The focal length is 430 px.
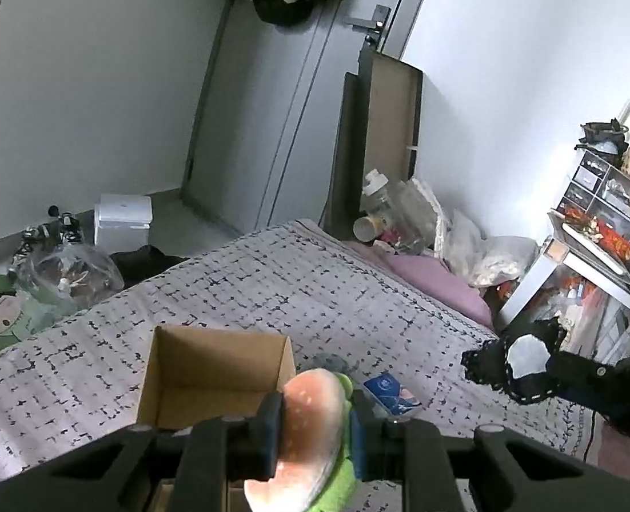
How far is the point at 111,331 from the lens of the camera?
0.514 meters

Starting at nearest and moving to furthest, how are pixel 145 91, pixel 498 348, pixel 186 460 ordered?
1. pixel 186 460
2. pixel 498 348
3. pixel 145 91

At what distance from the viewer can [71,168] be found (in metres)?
1.311

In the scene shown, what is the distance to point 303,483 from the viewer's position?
0.370 feet

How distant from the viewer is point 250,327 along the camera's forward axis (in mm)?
611

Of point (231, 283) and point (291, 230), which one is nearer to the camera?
point (231, 283)

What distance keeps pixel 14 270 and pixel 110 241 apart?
0.364 metres

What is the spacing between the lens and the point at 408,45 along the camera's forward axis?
117.7 centimetres

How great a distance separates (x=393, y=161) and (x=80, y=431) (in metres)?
1.040

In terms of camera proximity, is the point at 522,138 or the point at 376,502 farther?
the point at 522,138

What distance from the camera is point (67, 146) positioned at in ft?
4.104

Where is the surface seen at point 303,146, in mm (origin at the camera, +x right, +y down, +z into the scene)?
(-41, -391, 1483)

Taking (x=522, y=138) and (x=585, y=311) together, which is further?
(x=522, y=138)

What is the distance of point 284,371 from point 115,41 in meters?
1.286

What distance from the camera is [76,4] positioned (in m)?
0.981

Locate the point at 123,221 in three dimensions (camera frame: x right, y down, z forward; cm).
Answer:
(-65.4, -12.9, 135.2)

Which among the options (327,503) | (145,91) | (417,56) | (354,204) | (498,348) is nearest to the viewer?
(327,503)

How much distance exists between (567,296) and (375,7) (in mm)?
1036

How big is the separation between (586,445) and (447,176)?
2.859 ft

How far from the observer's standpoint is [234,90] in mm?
1573

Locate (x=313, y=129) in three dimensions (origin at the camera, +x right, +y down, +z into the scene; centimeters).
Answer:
(-0.5, -44.3, 144.3)

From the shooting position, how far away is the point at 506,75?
1044 mm

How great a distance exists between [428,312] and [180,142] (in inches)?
53.46
